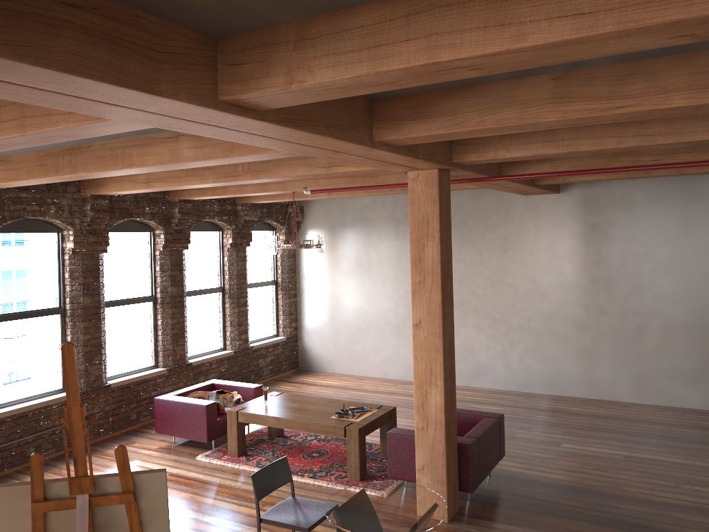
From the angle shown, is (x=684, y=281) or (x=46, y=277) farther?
(x=684, y=281)

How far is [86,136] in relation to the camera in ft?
11.5

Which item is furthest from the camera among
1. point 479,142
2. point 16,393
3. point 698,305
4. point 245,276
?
point 245,276

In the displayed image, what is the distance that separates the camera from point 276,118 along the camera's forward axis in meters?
3.08

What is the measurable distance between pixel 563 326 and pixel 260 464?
506 centimetres

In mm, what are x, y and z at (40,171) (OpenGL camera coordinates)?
(-2906, 612, -5676)

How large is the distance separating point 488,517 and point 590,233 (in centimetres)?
506

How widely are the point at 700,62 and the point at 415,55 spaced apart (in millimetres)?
1736

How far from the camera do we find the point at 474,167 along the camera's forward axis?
5794mm

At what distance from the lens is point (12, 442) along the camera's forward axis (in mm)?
6825

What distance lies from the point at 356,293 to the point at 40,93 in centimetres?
900

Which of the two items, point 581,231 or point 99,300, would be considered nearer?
point 99,300

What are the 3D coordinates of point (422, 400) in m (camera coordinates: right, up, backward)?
(0.60, -1.44, -5.42)

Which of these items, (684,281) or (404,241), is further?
(404,241)

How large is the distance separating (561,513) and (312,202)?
7.32 m

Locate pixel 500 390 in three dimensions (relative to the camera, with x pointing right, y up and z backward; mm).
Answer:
(2337, -2435, -9786)

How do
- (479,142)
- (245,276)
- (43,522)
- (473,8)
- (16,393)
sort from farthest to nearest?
(245,276)
(16,393)
(479,142)
(43,522)
(473,8)

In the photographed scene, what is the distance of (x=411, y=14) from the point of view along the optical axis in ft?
7.34

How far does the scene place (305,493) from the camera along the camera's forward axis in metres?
6.03

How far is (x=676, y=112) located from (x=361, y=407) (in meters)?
4.81

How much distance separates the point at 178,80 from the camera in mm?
2504

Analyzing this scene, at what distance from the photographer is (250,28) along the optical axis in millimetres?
2567

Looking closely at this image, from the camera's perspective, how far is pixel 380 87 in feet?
8.35
